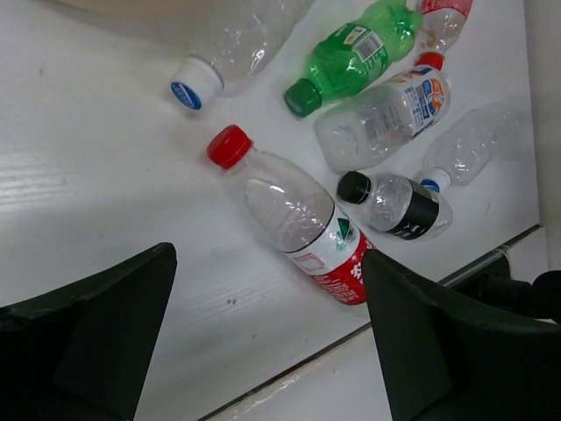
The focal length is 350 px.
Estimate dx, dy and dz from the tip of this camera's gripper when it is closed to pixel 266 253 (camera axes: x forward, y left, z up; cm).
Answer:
(16.3, 0.7, -2.0)

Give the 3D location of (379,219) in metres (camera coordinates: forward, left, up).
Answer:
(0.357, -0.103, -0.006)

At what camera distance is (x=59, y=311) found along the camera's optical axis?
7.4 cm

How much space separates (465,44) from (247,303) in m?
0.514

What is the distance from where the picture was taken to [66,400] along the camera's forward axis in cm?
7.8

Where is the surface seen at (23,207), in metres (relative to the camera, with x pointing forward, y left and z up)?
(0.208, 0.158, 0.004)

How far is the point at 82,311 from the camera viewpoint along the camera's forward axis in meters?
0.082

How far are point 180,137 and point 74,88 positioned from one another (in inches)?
2.97

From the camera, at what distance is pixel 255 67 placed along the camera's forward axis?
0.838 ft

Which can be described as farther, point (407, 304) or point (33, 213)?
point (33, 213)

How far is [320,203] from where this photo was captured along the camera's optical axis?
0.277 meters

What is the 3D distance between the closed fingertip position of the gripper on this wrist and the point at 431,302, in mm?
79

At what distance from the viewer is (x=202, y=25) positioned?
27.5cm

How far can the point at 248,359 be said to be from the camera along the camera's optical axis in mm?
302

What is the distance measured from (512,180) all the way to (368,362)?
46.9 centimetres

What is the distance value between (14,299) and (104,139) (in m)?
0.114

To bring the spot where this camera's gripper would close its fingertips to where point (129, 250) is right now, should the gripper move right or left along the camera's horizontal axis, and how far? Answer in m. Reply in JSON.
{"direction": "left", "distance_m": 0.102}

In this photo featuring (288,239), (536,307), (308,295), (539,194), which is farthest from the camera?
(539,194)

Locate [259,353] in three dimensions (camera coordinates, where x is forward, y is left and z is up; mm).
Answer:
(308, 19, -126)

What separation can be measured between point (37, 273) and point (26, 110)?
100mm

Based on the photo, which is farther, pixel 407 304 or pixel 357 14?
pixel 357 14

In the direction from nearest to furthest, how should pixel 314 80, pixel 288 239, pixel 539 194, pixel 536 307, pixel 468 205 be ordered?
1. pixel 288 239
2. pixel 314 80
3. pixel 536 307
4. pixel 468 205
5. pixel 539 194

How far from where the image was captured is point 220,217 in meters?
0.286

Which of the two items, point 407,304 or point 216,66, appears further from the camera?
point 216,66

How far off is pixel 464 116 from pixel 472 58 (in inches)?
3.93

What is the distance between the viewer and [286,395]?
0.322 metres

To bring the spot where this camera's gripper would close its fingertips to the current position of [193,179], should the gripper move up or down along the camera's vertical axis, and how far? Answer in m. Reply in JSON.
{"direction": "up", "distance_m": 0.044}
